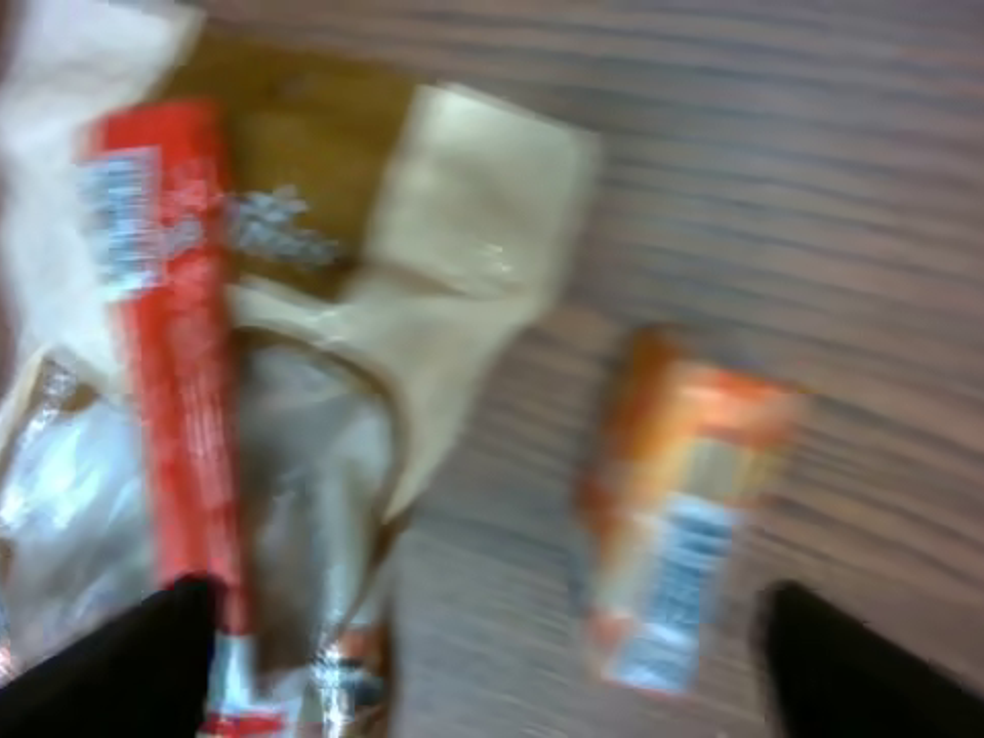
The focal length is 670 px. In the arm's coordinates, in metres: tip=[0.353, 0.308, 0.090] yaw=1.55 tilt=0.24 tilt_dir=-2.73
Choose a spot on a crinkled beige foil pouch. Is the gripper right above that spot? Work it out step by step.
Crinkled beige foil pouch: at (460, 206)
Going straight down, the gripper lands at: (532, 420)
Offset right in the picture ≈ -0.018 m
Offset up in the picture ≈ 0.058 m
Picture right, in the arm's axes = (cos(yaw), sin(yaw)) = (cos(1.55), sin(1.55)) = (0.021, 1.000)
Picture up, in the arm's axes = (-sin(yaw), cos(yaw)) = (-1.000, 0.021)
Move = offset right × picture right + offset up × picture up = -0.018 × (0.021, 1.000) + 0.058 × (-1.000, 0.021) = (-0.058, -0.017) m
Goal = tip + move = (0.353, 0.308) + (-0.058, -0.017) = (0.295, 0.291) m
Distance to move = √((-0.058)² + (-0.017)²) = 0.060 m
Lined up (within 0.02 m)? 0.060 ≥ 0.02, so no
